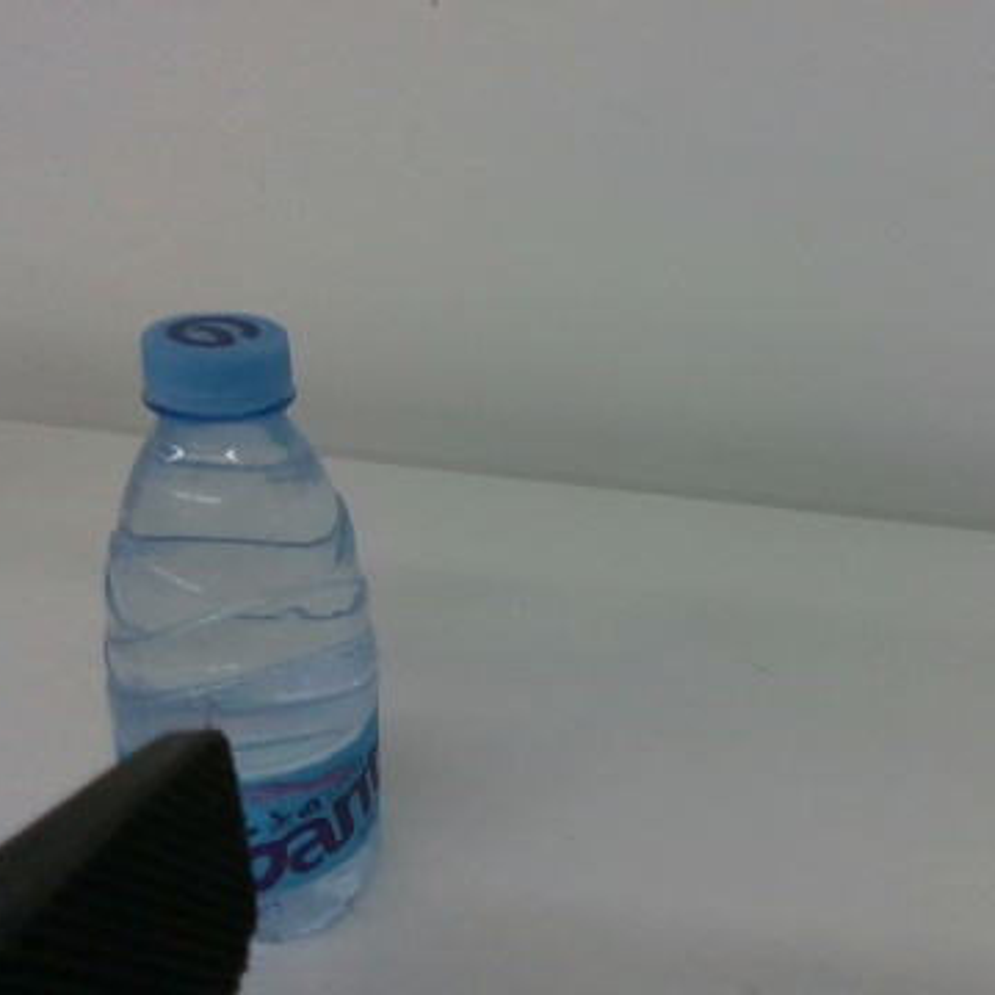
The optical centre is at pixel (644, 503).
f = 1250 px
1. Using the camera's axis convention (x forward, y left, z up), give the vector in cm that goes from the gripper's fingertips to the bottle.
16.9, 10.1, 1.4
